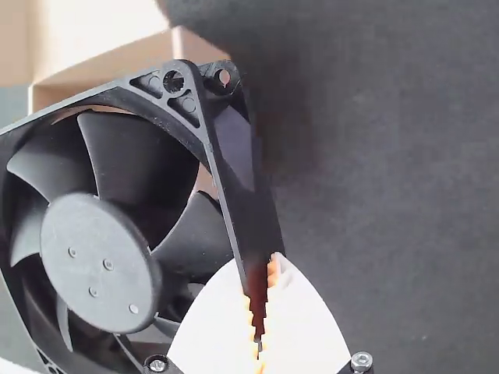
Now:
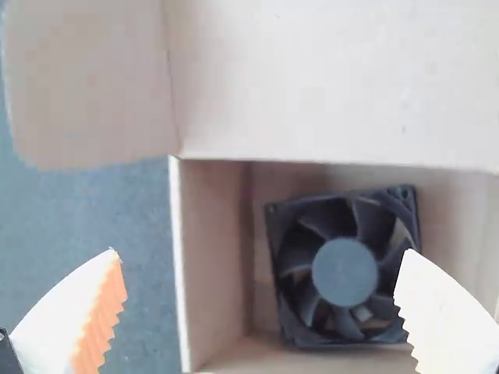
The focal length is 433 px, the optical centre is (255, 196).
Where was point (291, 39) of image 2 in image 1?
[68, 10]
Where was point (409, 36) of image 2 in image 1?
out of view
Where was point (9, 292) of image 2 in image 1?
out of view
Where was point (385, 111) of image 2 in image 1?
[104, 28]
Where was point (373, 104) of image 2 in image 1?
[99, 26]
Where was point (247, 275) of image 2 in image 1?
hidden
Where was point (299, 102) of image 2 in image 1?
[71, 38]
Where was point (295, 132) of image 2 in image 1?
[71, 53]
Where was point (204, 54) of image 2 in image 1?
[37, 31]
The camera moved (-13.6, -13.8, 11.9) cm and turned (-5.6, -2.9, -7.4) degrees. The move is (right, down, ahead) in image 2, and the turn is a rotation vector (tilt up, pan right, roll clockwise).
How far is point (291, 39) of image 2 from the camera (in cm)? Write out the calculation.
In image 1: (68, 10)
Lens distortion: too large to triangulate
Depth: about 17.0 cm
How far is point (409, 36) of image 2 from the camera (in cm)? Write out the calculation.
In image 1: out of view, so can't triangulate
Depth: about 14.9 cm
